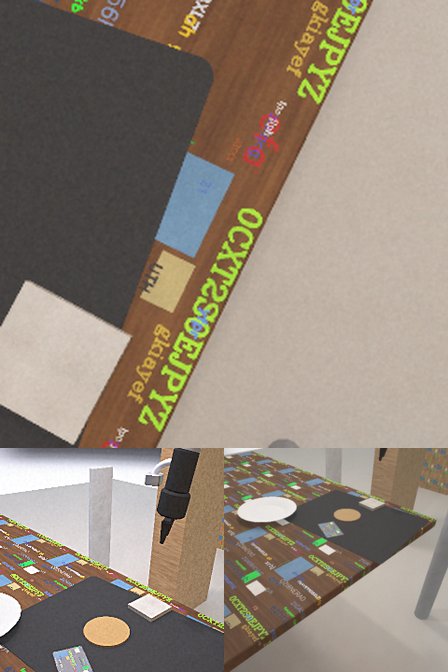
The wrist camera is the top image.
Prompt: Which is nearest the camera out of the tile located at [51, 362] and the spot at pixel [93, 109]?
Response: The tile located at [51, 362].

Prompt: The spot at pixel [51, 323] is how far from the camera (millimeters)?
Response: Approximately 231 mm.

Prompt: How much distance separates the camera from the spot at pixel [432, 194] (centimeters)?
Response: Approximately 118.2 cm.

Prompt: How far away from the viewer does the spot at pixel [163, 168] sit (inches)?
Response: Approximately 10.4 in.

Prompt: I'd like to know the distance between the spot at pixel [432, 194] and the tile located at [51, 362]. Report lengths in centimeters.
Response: Approximately 114.1 cm.

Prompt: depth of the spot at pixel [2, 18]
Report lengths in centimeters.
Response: Approximately 27.1 cm.

